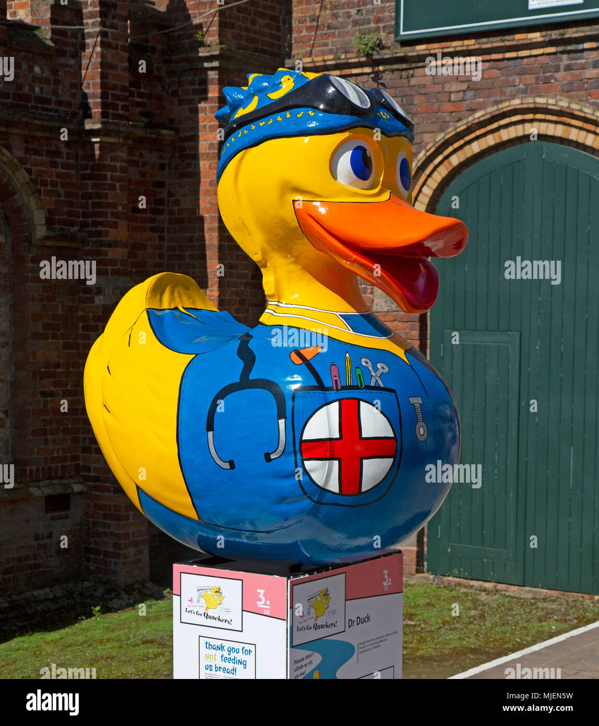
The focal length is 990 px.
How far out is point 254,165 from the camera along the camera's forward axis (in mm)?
4023

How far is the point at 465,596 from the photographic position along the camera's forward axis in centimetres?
897

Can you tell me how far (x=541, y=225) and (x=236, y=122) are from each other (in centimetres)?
519

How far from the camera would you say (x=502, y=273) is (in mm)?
8953

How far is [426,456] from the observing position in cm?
384

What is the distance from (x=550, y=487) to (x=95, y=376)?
5.57m

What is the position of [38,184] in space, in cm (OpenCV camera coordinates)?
(-223, -153, 850)

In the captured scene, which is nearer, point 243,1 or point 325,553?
point 325,553

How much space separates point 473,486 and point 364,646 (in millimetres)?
5093

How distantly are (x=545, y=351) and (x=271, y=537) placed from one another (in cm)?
558

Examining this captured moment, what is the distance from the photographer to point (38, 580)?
8586 mm

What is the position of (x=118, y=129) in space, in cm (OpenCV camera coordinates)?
(-158, -203, 865)

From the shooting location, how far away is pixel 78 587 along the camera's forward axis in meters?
8.84

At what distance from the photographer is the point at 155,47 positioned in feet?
30.6

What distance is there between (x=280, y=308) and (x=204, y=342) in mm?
345

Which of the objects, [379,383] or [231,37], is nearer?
[379,383]

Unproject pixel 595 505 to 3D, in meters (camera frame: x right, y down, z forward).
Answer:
(2.56, 1.23, 8.60)

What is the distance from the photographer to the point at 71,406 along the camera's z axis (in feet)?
29.0

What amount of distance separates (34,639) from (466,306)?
4.70m

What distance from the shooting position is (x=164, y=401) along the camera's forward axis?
3859 millimetres

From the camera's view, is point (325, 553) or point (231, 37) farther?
point (231, 37)
